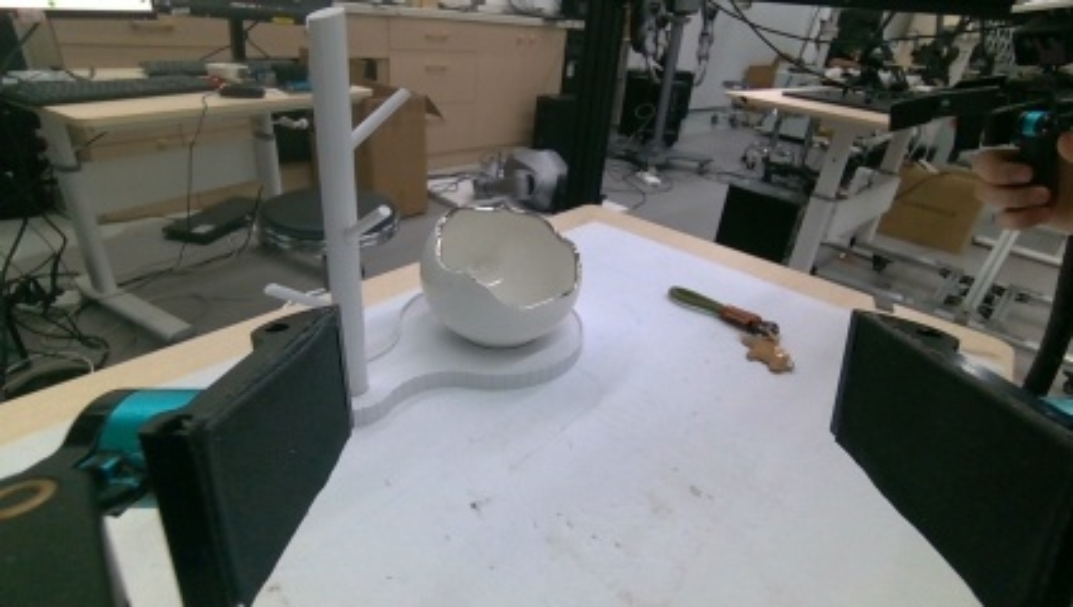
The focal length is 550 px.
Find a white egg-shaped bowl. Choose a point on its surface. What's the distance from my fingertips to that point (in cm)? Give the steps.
Where the fingertips would meet: at (583, 340), depth ≈ 11.4 cm
White egg-shaped bowl: at (502, 264), depth ≈ 50.7 cm
Forward = object depth − fingertip depth = 50.7 − 11.4 = 39.3 cm
Right of the fingertips ≈ -4.2 cm
Down from the fingertips ≈ -4.4 cm
Distance = √(forward² + right² + down²) = √(39.3² + (-4.2)² + (-4.4)²) = 39.8 cm
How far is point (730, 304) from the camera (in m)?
0.613
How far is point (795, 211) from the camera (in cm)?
216.3
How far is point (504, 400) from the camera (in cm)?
43.2
